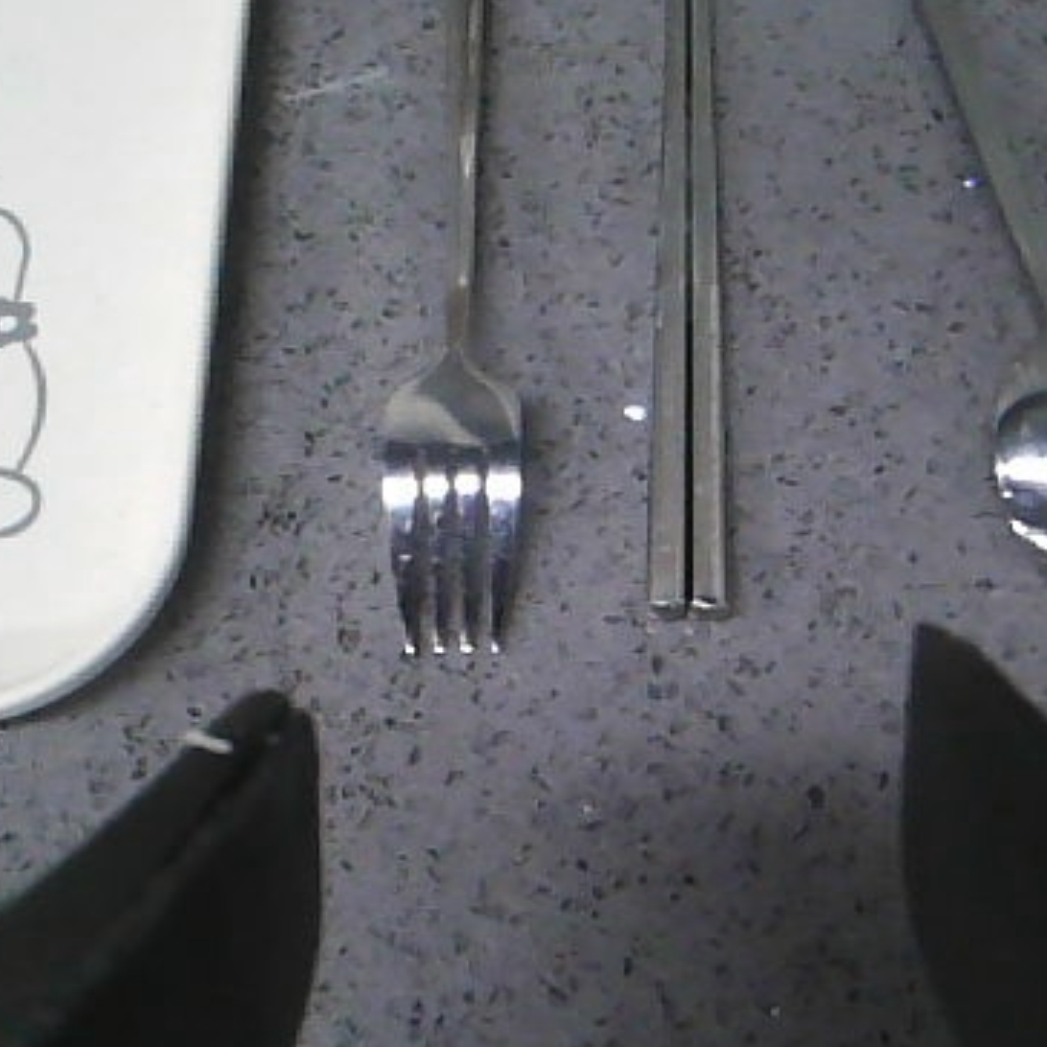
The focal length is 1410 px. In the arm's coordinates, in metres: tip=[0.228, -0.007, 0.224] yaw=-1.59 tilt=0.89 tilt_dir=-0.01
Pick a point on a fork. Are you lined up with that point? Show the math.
Fork: pixel (450, 418)
Where the gripper would land if lowered straight down: (642, 993)
Gap right in the picture ≈ -0.032 m
Gap up in the picture ≈ 0.094 m
Picture right, in the arm's axes = (cos(yaw), sin(yaw)) = (cos(-1.59), sin(-1.59)) = (-0.019, -1.000)
Picture up, in the arm's axes = (-sin(yaw), cos(yaw)) = (1.000, -0.019)
Move = gap right × picture right + gap up × picture up = -0.032 × (-0.019, -1.000) + 0.094 × (1.000, -0.019) = (0.095, 0.030) m
New position = tip + move = (0.228, -0.007) + (0.095, 0.030) = (0.323, 0.023) m
Length of the move = √(0.095² + 0.030²) = 0.100 m
Lined up (within 0.02 m)? 0.100 ≥ 0.02, so no
